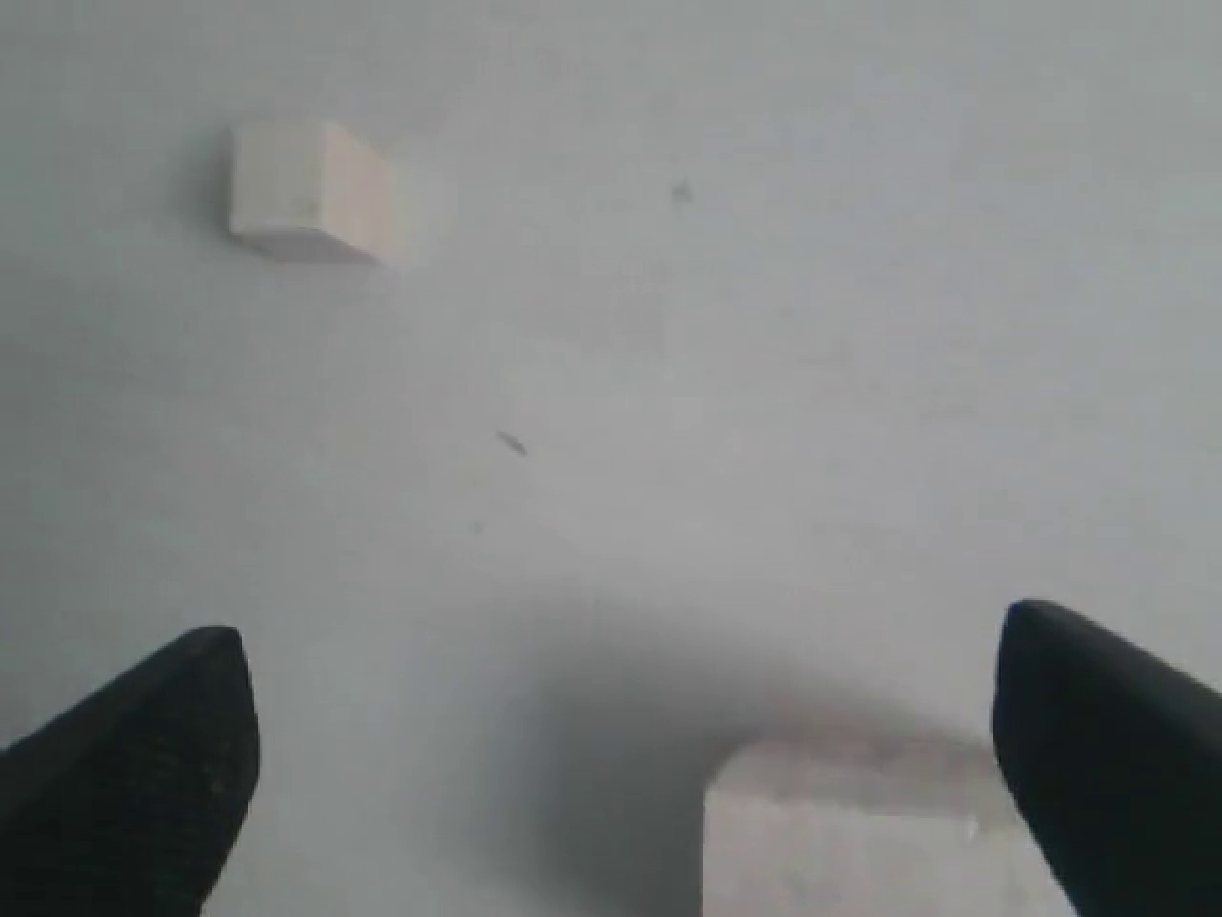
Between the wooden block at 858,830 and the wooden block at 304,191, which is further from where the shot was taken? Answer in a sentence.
For the wooden block at 304,191 versus the wooden block at 858,830, the deeper object is the wooden block at 304,191.
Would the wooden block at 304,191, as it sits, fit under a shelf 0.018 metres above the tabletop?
no
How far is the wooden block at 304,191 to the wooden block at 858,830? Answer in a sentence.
The wooden block at 304,191 and the wooden block at 858,830 sit about 0.277 metres from each other.
